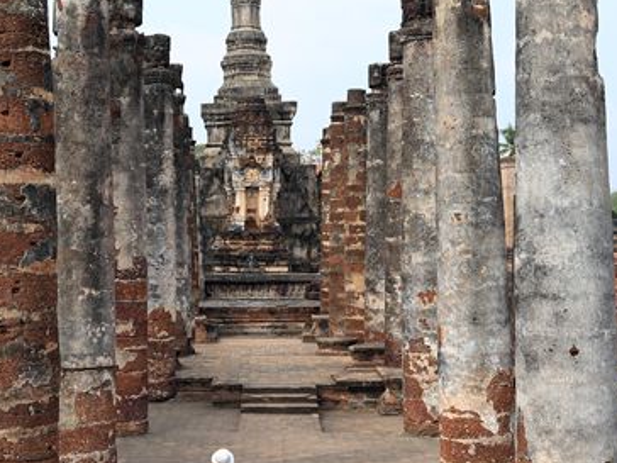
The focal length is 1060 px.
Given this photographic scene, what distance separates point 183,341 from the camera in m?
25.0

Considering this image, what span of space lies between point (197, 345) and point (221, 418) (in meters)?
10.1

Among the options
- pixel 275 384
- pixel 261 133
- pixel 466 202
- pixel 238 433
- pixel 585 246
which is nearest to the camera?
pixel 585 246

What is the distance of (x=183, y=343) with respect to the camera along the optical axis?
25.0m

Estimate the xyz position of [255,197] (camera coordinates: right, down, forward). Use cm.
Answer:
(-244, -156, 4806)

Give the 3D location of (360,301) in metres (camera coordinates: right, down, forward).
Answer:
(1.22, 1.64, 26.00)

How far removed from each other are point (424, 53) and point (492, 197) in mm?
4478

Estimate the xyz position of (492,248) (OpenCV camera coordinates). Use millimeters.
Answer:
(2093, 177, 12423)

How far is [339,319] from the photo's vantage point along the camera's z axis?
26.6 meters

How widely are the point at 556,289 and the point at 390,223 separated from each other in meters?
11.9

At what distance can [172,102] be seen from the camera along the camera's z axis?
22.2m

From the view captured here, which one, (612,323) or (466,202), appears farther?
(466,202)

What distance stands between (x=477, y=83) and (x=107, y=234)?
4675mm

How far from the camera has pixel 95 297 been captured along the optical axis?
40.1 ft

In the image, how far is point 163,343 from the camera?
2032cm

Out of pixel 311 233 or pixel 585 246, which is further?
pixel 311 233

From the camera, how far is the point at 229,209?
4863 centimetres

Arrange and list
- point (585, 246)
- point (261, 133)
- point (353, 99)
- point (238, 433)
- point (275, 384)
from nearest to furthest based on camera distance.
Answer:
point (585, 246) < point (238, 433) < point (275, 384) < point (353, 99) < point (261, 133)

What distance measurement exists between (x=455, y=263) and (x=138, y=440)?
654 centimetres

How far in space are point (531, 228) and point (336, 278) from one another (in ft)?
59.0

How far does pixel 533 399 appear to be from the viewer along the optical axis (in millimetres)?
9022

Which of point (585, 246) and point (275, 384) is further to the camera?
point (275, 384)

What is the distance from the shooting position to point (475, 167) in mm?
12263
